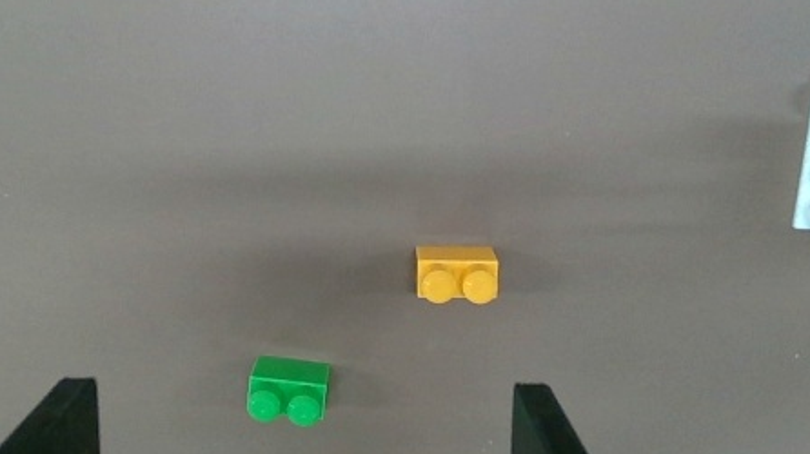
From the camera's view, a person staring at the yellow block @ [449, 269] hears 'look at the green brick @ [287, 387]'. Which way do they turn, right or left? left
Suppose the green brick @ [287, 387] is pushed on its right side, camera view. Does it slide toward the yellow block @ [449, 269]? no
